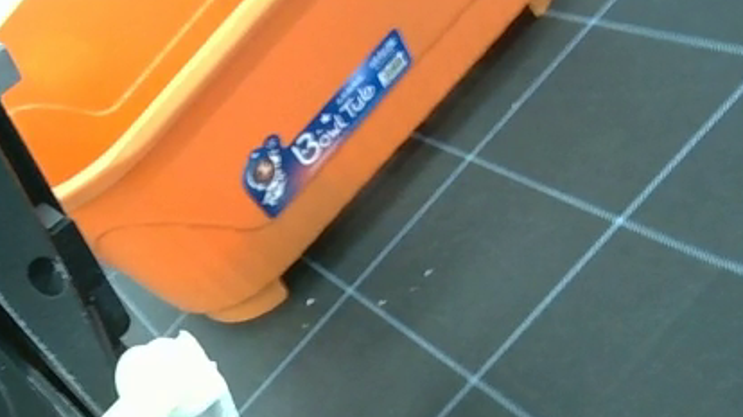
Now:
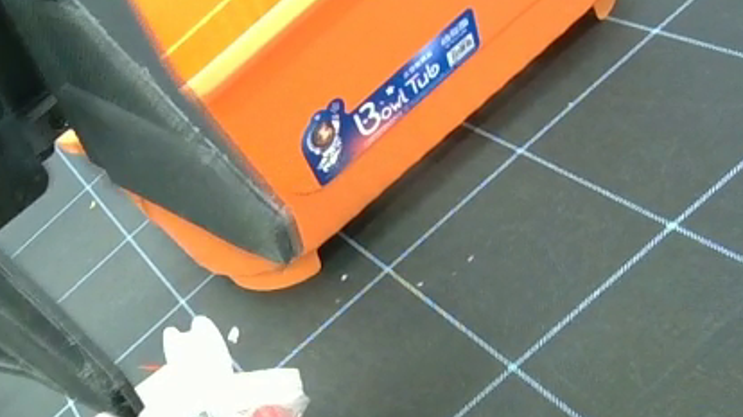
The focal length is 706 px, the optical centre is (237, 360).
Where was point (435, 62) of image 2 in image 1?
[367, 84]
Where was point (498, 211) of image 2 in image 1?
[451, 221]
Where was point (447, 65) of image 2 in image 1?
[381, 86]
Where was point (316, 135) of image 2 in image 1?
[256, 172]
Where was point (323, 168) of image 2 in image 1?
[269, 201]
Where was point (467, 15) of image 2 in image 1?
[393, 35]
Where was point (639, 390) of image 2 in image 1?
[597, 394]
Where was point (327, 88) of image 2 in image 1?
[260, 126]
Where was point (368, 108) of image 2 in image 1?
[306, 139]
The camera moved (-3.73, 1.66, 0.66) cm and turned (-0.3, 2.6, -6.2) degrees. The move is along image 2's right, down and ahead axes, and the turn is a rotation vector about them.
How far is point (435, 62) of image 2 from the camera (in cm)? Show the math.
Same point in image 1: (367, 84)
Lens distortion: small
With the camera's turn undone = (367, 84) rotated by (0.3, -2.6, 6.2) degrees = (363, 96)
Disparity in x = 363 - 435 = -72 px
Pixels from centre = 363 - 237 = 126 px
Depth = (focal length * move right - pixels from centre * move ahead) / disparity = (706 * (-3.73) - 126 * 0.66) / (-72) = (-2633.38 - 83.16) / (-72) = -2716.54 / (-72) = 37.7 cm
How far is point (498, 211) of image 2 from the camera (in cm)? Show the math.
Same point in image 1: (451, 221)
Lens distortion: small
With the camera's turn undone = (451, 221) rotated by (0.3, -2.6, 6.2) degrees = (430, 241)
Disparity in x = 430 - 498 = -68 px
Pixels from centre = 430 - 237 = 193 px
Depth = (focal length * move right - pixels from centre * move ahead) / disparity = (706 * (-3.73) - 193 * 0.66) / (-68) = (-2633.38 - 127.38) / (-68) = -2760.76 / (-68) = 40.6 cm
